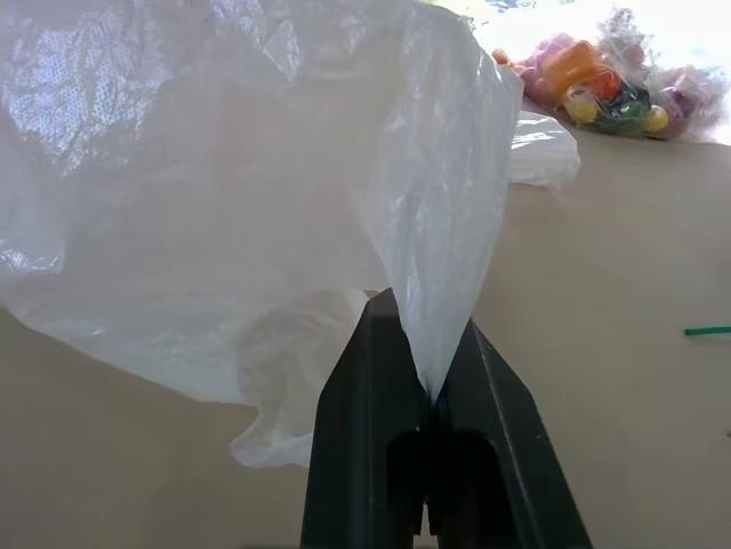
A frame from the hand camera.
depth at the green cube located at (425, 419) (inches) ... Green cube not found
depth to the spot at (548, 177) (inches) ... 12.8
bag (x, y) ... (444, 286)
